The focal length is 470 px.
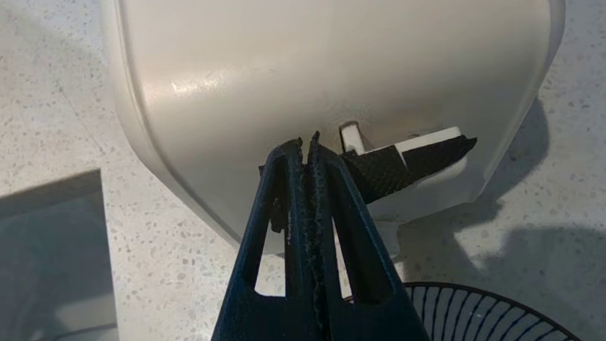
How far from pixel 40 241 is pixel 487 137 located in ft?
4.326

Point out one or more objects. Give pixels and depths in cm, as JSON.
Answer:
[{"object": "black lever", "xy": [409, 162], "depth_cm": 12.7}]

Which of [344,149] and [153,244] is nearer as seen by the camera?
[344,149]

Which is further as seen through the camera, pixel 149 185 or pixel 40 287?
pixel 40 287

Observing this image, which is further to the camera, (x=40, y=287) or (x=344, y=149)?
(x=40, y=287)

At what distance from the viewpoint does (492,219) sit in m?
0.266

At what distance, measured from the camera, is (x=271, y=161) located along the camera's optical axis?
118 millimetres

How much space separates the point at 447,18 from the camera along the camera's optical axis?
0.399 feet

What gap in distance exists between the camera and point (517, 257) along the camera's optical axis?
258 millimetres

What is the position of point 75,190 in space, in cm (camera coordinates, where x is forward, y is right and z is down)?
(31.9, -16.1, 1.4)

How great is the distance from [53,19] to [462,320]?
13.59 inches

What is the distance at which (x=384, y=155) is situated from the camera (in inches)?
5.01

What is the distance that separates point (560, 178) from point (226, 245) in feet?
0.617

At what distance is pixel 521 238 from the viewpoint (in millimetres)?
261

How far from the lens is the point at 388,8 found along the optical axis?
0.123 metres

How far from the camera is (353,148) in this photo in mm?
129

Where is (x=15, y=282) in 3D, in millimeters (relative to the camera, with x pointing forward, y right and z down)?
(1179, -764, 298)

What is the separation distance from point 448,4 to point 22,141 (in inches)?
11.96
